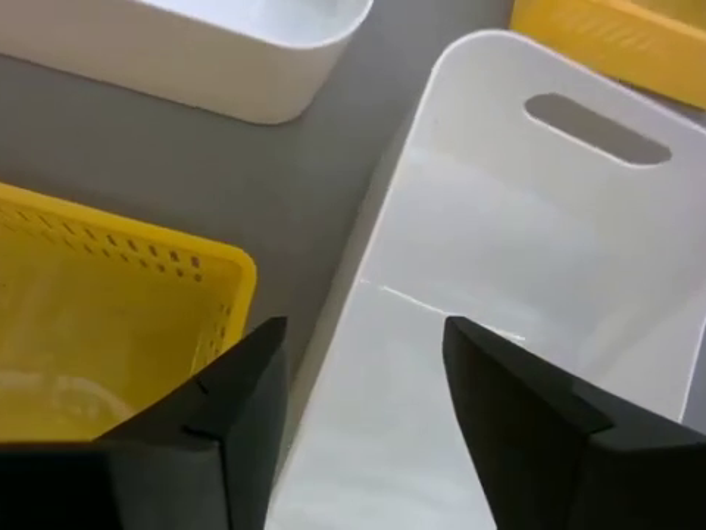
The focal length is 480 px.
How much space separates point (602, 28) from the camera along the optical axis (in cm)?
22.2

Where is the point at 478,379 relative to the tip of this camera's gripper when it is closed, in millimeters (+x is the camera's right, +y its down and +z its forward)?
(17, 2, -21)

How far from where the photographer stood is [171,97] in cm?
20.4

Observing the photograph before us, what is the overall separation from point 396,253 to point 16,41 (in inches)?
6.83

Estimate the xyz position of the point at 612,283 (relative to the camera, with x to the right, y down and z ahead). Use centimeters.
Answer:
(13.0, 0.9, 24.6)

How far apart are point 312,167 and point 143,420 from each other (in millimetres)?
172

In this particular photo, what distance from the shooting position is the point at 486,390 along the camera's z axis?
0.283 ft

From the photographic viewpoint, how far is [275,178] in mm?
218

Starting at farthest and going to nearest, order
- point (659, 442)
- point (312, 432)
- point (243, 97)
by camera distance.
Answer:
point (312, 432) → point (243, 97) → point (659, 442)

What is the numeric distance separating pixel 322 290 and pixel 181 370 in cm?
6.9

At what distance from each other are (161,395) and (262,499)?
134 millimetres

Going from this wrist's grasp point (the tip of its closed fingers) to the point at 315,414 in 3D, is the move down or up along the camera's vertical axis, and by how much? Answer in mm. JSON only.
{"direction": "down", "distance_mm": 46}

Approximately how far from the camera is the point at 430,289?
0.745ft

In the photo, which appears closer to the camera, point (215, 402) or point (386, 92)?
point (215, 402)

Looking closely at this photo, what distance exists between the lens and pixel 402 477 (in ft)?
0.706

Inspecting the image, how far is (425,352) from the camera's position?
0.223 m

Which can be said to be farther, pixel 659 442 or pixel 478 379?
pixel 478 379

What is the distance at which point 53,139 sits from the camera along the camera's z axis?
200 millimetres

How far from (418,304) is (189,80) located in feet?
0.441

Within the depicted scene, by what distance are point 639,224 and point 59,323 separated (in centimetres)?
26.7

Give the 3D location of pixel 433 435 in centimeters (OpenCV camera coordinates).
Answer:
(3.6, 7.7, 22.0)

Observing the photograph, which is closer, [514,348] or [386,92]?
[514,348]

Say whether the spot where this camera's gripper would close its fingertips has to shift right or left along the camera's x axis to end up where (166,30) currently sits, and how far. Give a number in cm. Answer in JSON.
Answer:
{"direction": "left", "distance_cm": 5.8}

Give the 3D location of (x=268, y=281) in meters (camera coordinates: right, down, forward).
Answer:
(-0.037, 0.007, 0.213)

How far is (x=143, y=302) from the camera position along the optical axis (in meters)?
0.201

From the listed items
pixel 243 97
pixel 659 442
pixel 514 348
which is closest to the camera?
pixel 659 442

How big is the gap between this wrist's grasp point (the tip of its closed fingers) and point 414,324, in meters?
0.116
